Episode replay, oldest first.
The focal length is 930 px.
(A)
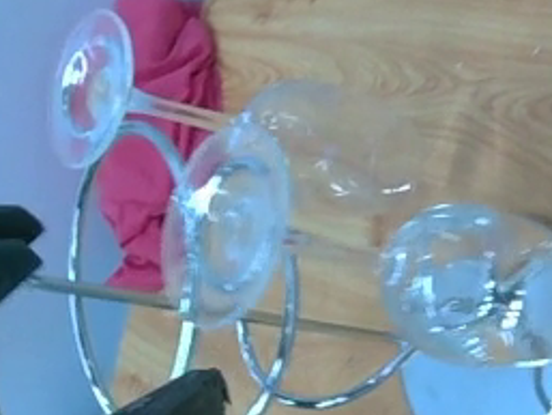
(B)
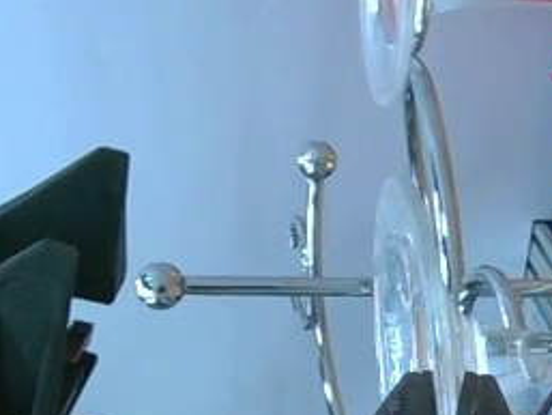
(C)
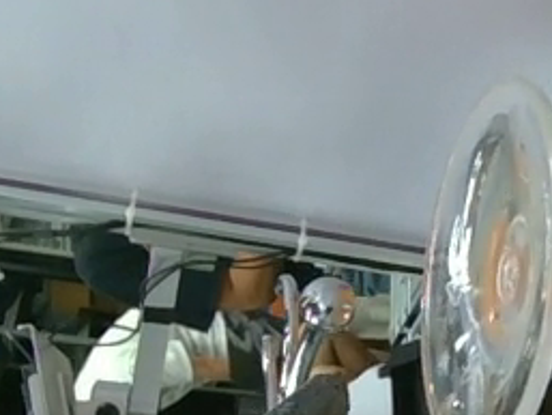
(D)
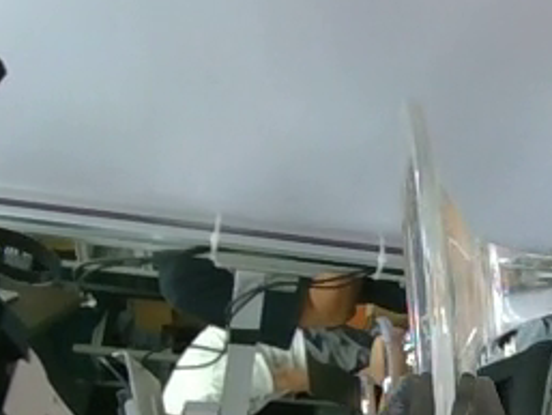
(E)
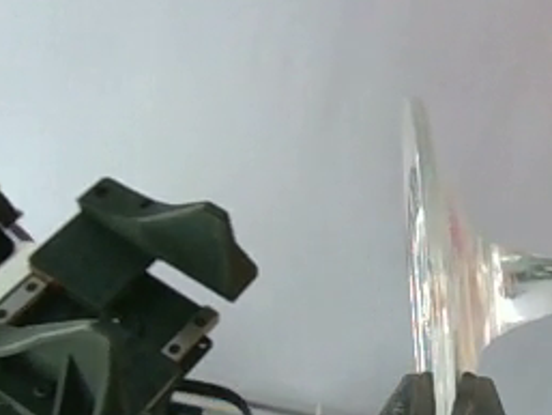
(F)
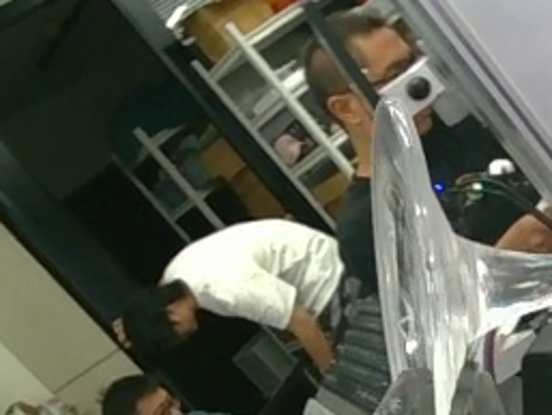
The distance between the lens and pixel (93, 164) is 445.9 cm.
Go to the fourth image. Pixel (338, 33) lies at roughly 71.4 cm from the camera.
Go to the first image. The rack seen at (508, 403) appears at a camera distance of 46.9 cm.
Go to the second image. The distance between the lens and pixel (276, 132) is 78.8 cm.
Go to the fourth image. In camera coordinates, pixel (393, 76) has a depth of 74.2 cm.
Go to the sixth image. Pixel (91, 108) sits 452.7 cm from the camera.
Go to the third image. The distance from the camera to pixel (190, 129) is 83.0 cm.
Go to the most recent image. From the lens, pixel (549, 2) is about 76.6 cm away.
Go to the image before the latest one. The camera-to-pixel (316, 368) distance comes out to 97.3 cm.
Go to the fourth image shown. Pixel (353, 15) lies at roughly 70.0 cm from the camera.
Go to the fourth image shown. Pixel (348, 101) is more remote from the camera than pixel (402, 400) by 64.8 cm.
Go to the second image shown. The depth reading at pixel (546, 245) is 81.4 cm.
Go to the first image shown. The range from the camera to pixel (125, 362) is 88.8 cm.
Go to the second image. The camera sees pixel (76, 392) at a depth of 40.5 cm.
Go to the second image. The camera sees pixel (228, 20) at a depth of 74.6 cm.
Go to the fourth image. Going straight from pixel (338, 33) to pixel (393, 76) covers 6.0 cm.
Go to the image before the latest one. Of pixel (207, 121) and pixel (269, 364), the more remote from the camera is pixel (269, 364).
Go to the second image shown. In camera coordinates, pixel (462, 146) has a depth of 80.0 cm.
